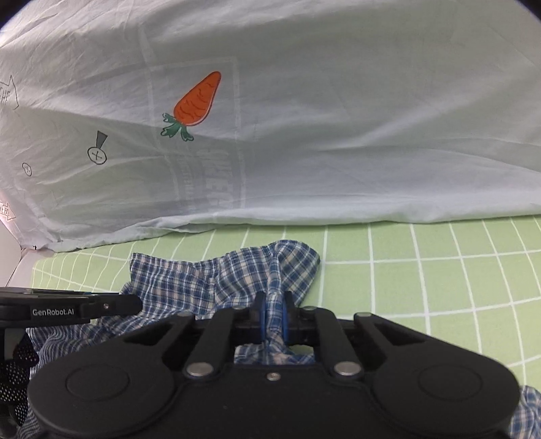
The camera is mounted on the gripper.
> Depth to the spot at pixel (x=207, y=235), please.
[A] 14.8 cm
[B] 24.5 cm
B
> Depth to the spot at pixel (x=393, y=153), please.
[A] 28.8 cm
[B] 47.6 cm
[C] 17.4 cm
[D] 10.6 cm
C
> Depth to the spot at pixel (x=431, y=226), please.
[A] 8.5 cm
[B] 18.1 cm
B
